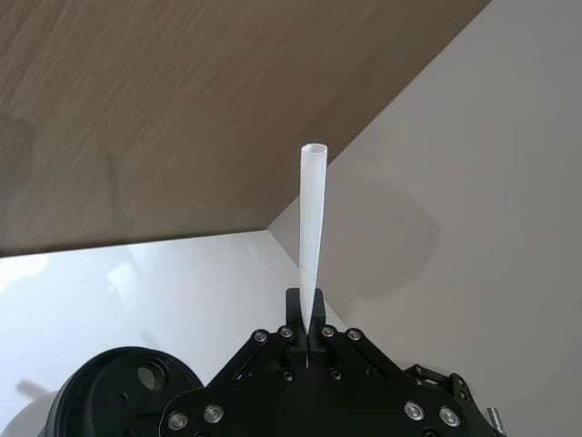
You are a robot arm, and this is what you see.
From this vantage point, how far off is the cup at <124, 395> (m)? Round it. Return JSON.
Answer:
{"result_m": 0.16}
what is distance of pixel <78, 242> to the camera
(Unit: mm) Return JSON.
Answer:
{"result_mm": 342}
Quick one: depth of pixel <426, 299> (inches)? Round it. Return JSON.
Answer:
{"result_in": 24}
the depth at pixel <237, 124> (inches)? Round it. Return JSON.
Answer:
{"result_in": 14}
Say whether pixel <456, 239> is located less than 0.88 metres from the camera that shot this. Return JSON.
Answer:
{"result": true}
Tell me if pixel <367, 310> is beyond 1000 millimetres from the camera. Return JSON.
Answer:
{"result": false}
